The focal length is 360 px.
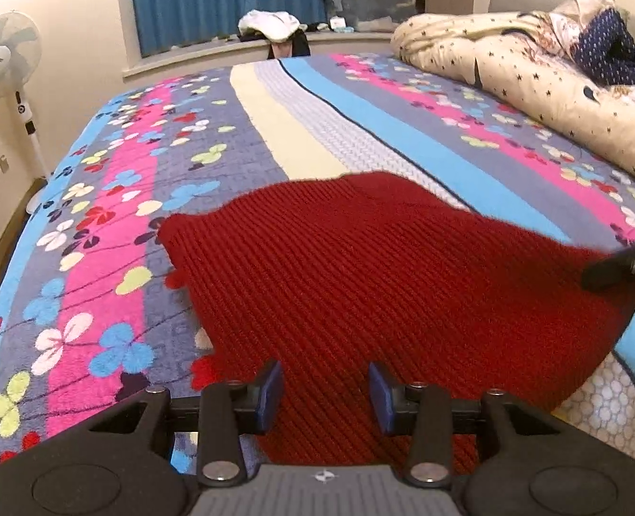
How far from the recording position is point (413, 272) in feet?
0.709

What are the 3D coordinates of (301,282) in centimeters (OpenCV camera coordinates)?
(-1.0, 1.6, 22.1)

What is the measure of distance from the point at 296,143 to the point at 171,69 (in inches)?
63.00

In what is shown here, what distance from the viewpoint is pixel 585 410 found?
0.212 meters

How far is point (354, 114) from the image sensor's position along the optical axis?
0.750 meters

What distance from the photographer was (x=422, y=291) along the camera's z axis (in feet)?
0.674

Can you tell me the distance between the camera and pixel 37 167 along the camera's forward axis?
1569 millimetres

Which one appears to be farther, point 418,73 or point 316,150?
point 418,73

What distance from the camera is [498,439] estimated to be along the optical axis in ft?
0.217

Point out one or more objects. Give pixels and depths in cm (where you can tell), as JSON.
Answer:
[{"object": "rumpled star-print quilt", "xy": [575, 89], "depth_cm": 69.0}, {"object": "flowered bedspread", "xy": [99, 260], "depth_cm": 38.7}, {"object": "dark red ribbed knit hat", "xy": [385, 269], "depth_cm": 22.0}, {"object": "standing fan", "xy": [3, 58]}]

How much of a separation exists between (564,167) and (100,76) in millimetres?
2114

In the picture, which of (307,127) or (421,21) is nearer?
(307,127)

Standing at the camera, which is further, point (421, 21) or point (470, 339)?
point (421, 21)

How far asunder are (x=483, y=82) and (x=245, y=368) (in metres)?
1.144

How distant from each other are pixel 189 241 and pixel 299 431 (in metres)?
0.182

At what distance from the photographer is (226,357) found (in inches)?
8.22

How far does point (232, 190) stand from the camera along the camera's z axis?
0.496 m

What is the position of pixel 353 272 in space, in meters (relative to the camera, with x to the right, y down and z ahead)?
(0.023, 0.009, 0.221)
